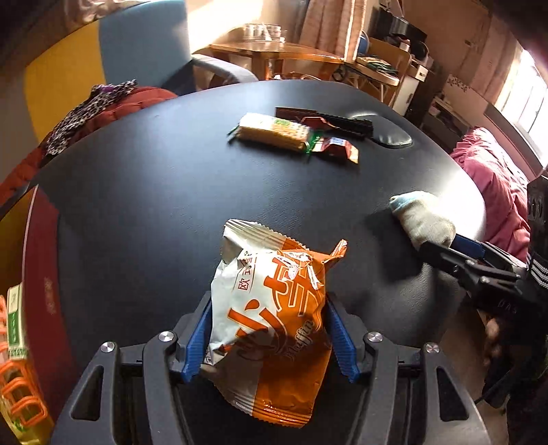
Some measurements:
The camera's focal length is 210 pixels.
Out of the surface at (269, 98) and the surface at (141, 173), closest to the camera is the surface at (141, 173).
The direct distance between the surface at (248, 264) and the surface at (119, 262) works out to 13.0 cm.
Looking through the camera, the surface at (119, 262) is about 14.8 cm away.
